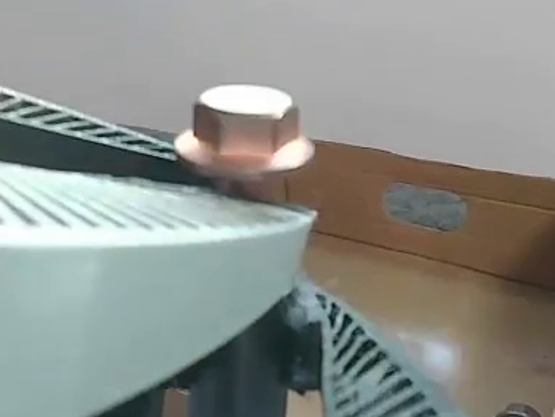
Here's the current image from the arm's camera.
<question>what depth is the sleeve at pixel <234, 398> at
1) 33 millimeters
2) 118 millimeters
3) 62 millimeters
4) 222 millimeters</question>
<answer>2) 118 millimeters</answer>
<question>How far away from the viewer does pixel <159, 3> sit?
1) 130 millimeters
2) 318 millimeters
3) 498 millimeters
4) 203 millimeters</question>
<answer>3) 498 millimeters</answer>
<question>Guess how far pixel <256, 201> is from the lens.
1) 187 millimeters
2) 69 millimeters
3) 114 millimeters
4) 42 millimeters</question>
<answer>3) 114 millimeters</answer>
